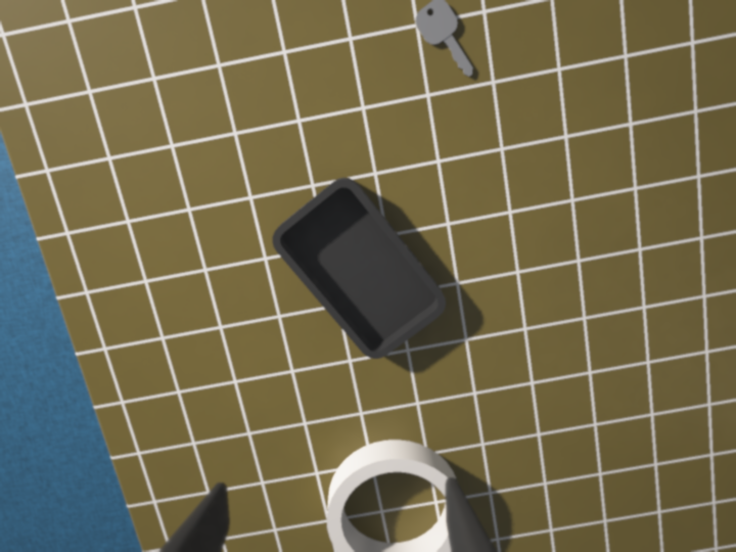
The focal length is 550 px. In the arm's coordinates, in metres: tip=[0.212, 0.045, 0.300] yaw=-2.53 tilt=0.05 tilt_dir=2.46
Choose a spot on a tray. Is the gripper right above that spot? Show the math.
Tray: at (359, 269)
Spot straight below the gripper: (353, 268)
Offset right in the image ≈ 0.004 m
Offset up in the image ≈ -0.001 m
Image right, in the arm's axes = (cos(yaw), sin(yaw)) = (cos(-2.53), sin(-2.53)) = (-0.819, -0.574)
Image up, in the arm's axes = (-sin(yaw), cos(yaw)) = (0.574, -0.819)
Move = offset right * image right + offset up * image up = 0.004 * (-0.819, -0.574) + (-0.001) * (0.574, -0.819) = (-0.004, -0.001) m
New position = tip + move = (0.212, 0.045) + (-0.004, -0.001) = (0.208, 0.044) m
Distance to move = sqrt((-0.004)^2 + (-0.001)^2) = 0.004 m
Lined up (within 0.02 m)? 0.004 < 0.02, so yes
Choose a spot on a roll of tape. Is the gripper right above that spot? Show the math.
Roll of tape: at (375, 464)
Spot straight below the gripper: (353, 268)
Offset right in the image ≈ 0.011 m
Offset up in the image ≈ -0.130 m
Image right, in the arm's axes = (cos(yaw), sin(yaw)) = (cos(-2.53), sin(-2.53)) = (-0.819, -0.574)
Image up, in the arm's axes = (-sin(yaw), cos(yaw)) = (0.574, -0.819)
Move = offset right * image right + offset up * image up = 0.011 * (-0.819, -0.574) + (-0.130) * (0.574, -0.819) = (-0.084, 0.100) m
New position = tip + move = (0.212, 0.045) + (-0.084, 0.100) = (0.128, 0.145) m
Distance to move = sqrt((-0.084)^2 + 0.100^2) = 0.131 m
Lined up (within 0.02 m)? 0.131 >= 0.02, so no
